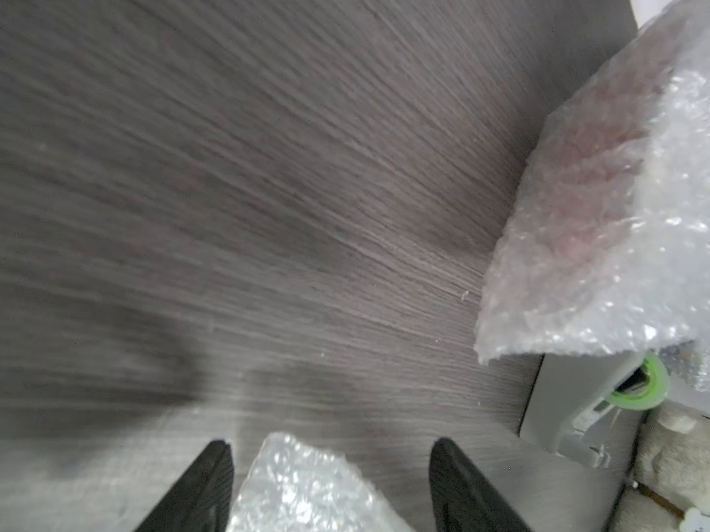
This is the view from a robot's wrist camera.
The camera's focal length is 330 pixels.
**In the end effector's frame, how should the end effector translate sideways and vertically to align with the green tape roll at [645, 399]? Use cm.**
21.2 cm to the right, then 7.9 cm down.

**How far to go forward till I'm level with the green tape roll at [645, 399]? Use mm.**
97 mm.

